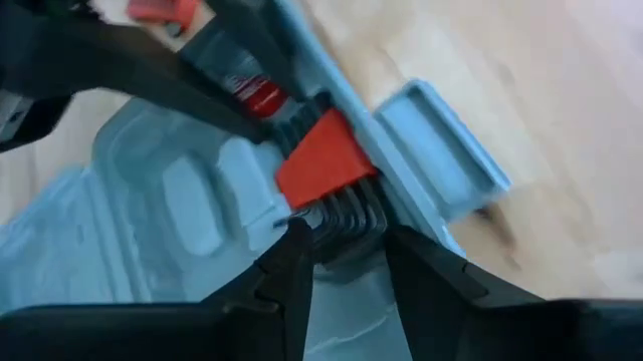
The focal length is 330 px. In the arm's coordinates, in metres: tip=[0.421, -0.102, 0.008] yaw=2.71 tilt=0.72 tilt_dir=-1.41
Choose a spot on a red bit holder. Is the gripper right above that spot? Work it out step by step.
Red bit holder: at (327, 163)
Where the gripper would land: (359, 237)
Gap right in the image ≈ -0.010 m
Gap up in the image ≈ 0.026 m
Image right, in the arm's axes = (cos(yaw), sin(yaw)) = (cos(2.71), sin(2.71)) = (-0.908, 0.418)
Image up, in the arm's axes = (-sin(yaw), cos(yaw)) = (-0.418, -0.908)
Move = gap right × image right + gap up × image up = -0.010 × (-0.908, 0.418) + 0.026 × (-0.418, -0.908) = (-0.002, -0.028) m
New position = tip + move = (0.421, -0.102) + (-0.002, -0.028) = (0.419, -0.130) m
Length of the move = √((-0.002)² + (-0.028)²) = 0.028 m
Lined up (within 0.02 m)? 0.028 ≥ 0.02, so no
